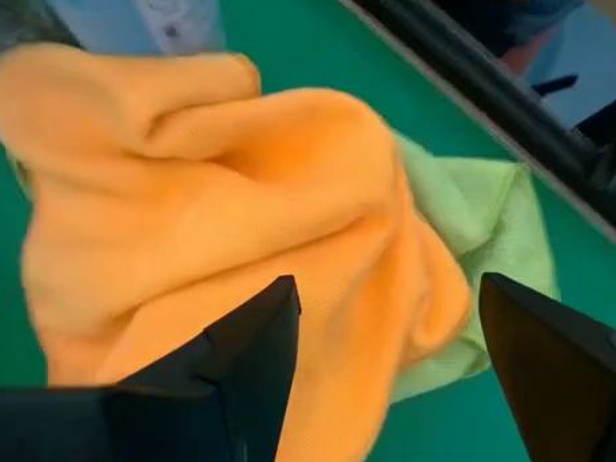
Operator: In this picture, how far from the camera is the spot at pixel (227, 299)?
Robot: 0.180 meters.
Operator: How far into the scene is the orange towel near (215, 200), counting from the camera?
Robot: 0.186 meters.
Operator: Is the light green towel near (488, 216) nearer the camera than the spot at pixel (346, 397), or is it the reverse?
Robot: The spot at pixel (346, 397).
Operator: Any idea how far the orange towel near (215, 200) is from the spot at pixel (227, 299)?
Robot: 0.041 meters.
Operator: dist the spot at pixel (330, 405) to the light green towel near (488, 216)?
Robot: 0.130 meters.
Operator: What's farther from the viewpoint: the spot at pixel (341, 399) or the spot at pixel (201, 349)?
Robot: The spot at pixel (341, 399).
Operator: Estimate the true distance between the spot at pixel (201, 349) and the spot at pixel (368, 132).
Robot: 0.141 meters.
